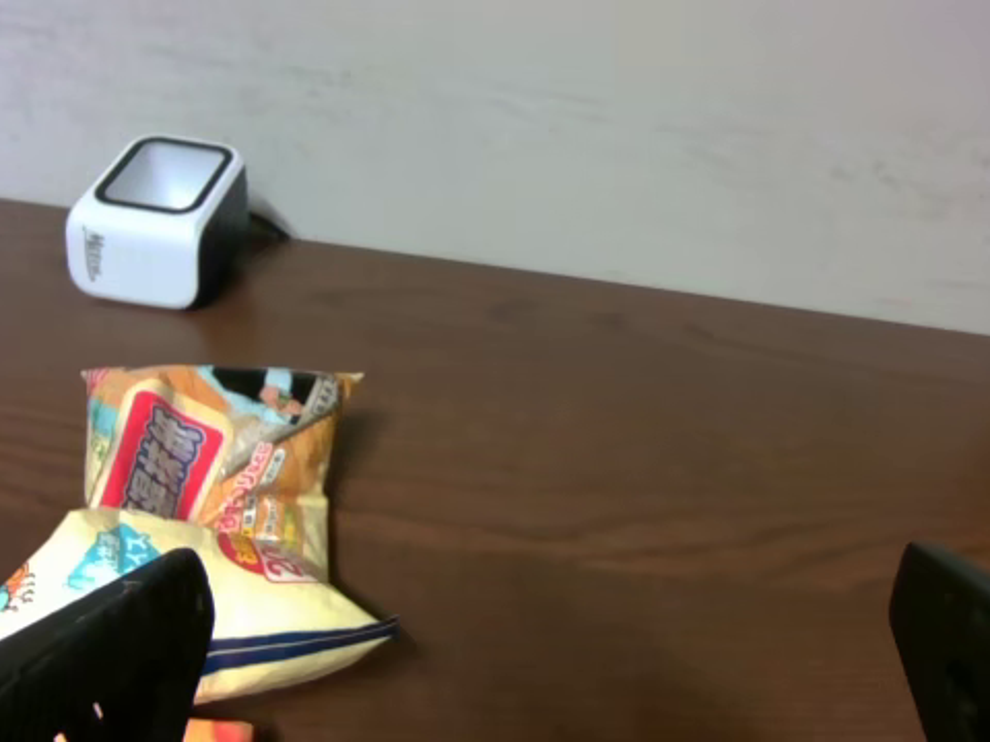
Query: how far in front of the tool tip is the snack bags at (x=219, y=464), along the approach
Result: Around 16.9 centimetres.
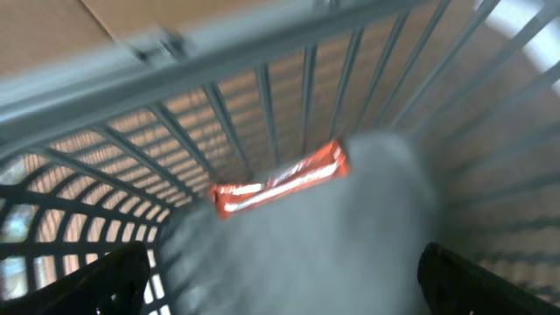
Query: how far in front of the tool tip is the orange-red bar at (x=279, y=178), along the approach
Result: Around 25.3 centimetres.
